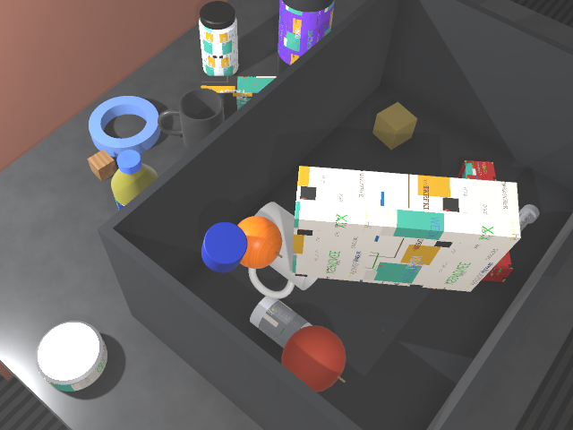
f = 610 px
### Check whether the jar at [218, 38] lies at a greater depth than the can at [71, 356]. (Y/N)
Y.

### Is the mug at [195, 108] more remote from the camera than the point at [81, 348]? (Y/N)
Y.

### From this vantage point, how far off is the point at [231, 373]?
0.673 metres.

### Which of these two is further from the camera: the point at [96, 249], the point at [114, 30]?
The point at [114, 30].

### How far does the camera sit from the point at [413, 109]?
1.059 metres.

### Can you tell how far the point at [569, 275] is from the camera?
0.894 metres.

